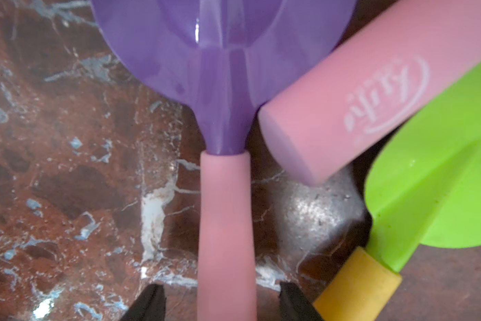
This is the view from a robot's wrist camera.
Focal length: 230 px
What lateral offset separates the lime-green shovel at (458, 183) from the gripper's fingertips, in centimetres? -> The lateral shift required before the jaws line up with the lime-green shovel at (458, 183) is 8.6 cm to the right.
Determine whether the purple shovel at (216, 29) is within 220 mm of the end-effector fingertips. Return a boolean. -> true
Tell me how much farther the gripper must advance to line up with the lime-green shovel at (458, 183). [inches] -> Along where the gripper points, the separation between its tips and the lime-green shovel at (458, 183) is 0.4 in.
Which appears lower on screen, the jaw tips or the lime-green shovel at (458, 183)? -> The jaw tips are lower in the image.
